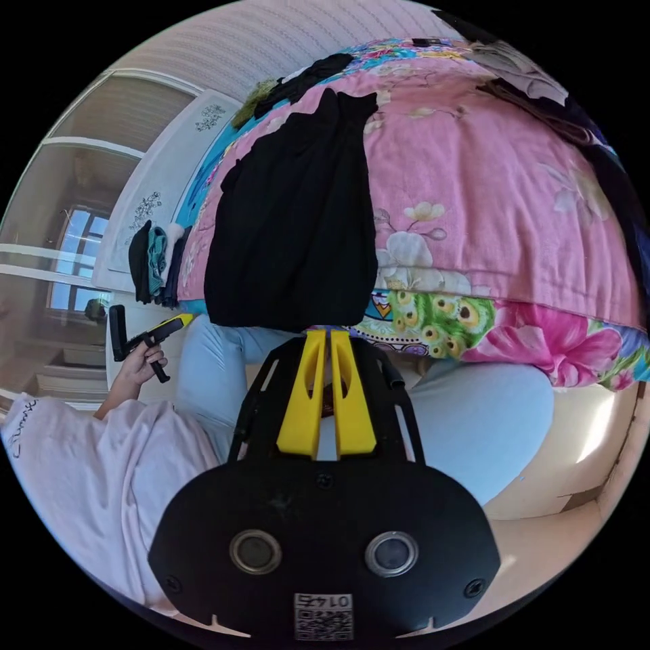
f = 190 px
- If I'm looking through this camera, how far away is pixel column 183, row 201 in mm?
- 883mm.
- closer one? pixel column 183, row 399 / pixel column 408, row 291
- Pixel column 408, row 291.
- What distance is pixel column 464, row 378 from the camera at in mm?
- 162mm.
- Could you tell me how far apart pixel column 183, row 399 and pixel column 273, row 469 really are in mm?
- 412mm.
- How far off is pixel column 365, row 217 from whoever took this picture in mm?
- 190mm.
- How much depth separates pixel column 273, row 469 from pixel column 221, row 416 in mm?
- 270mm.
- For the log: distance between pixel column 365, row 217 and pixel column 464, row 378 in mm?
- 205mm.
